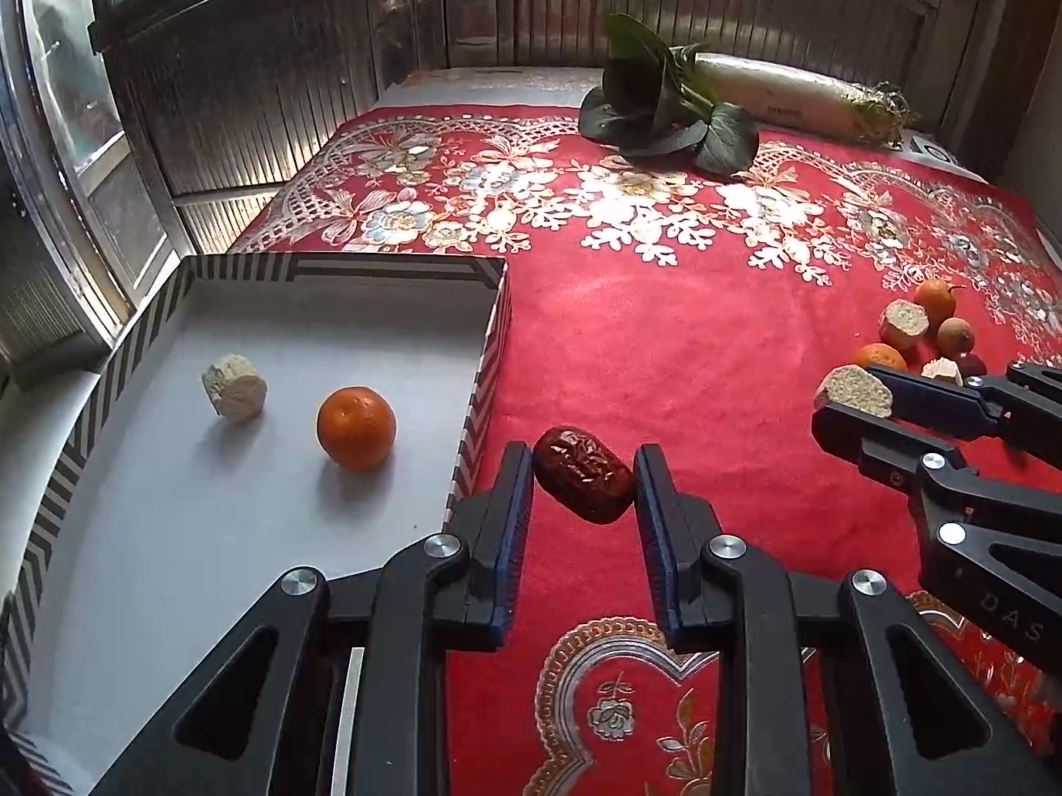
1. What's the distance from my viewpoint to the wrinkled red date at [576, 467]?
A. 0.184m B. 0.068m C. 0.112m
C.
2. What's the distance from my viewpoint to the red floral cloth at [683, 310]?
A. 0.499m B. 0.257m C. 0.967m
B.
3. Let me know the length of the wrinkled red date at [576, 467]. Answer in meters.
0.027m
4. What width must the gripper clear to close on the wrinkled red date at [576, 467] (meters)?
0.018m
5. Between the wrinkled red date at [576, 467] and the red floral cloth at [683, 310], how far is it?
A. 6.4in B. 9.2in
A.
